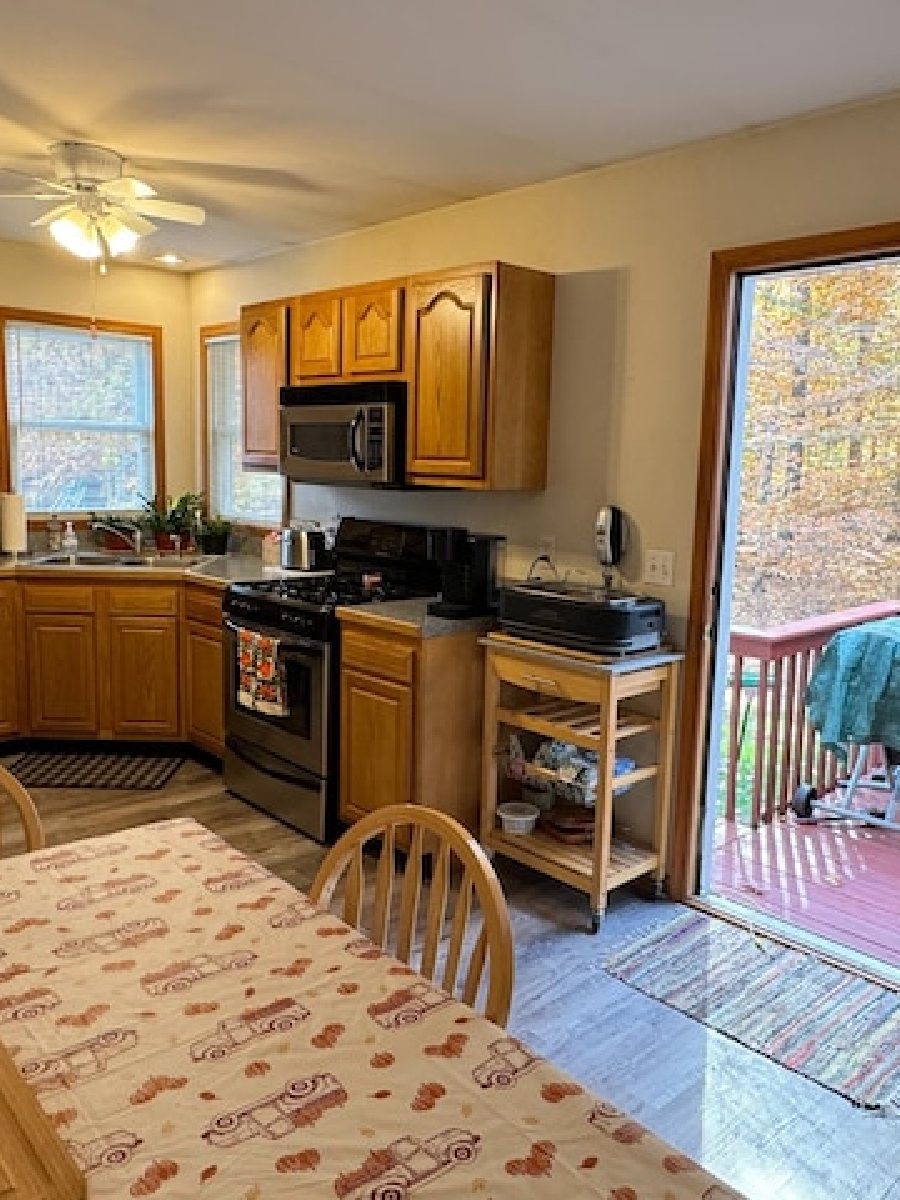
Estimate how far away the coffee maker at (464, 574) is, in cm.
351.0
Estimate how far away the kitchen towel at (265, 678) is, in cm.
373.0
